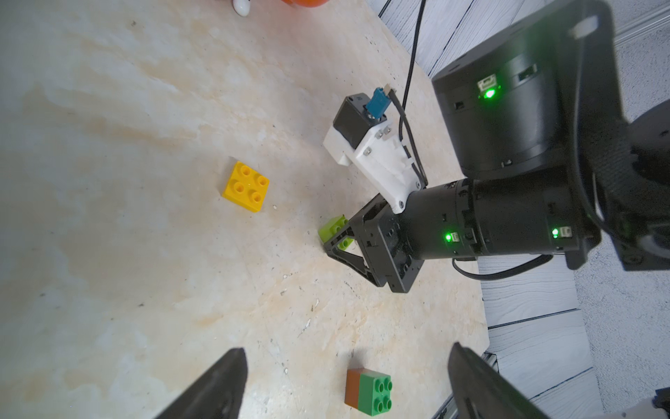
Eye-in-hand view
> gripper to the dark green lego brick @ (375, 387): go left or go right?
Right, as far as I can tell.
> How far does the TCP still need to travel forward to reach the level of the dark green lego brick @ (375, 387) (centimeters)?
Around 8.1 cm to go.
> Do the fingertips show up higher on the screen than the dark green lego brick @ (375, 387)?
Yes.
